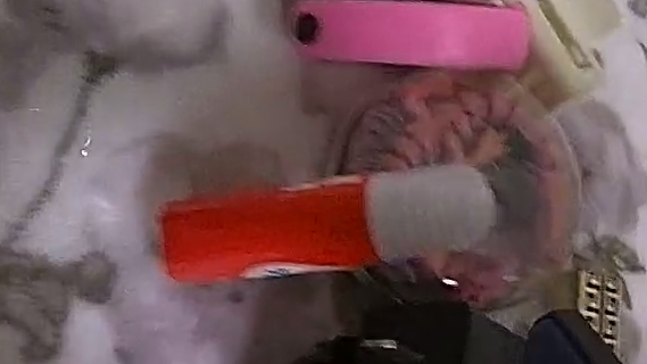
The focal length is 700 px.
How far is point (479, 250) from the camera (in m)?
0.165
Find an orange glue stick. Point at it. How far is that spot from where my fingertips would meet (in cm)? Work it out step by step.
Where the fingertips would meet: at (226, 297), depth ≈ 13.1 cm
Orange glue stick: at (434, 208), depth ≈ 13.5 cm
Forward = object depth − fingertip depth = 13.5 − 13.1 = 0.4 cm
Right of the fingertips ≈ 4.2 cm
Down from the fingertips ≈ -1.6 cm
Straight-line distance = √(forward² + right² + down²) = √(0.4² + 4.2² + (-1.6)²) = 4.5 cm
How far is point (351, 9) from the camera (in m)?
0.168
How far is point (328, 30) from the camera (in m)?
0.172
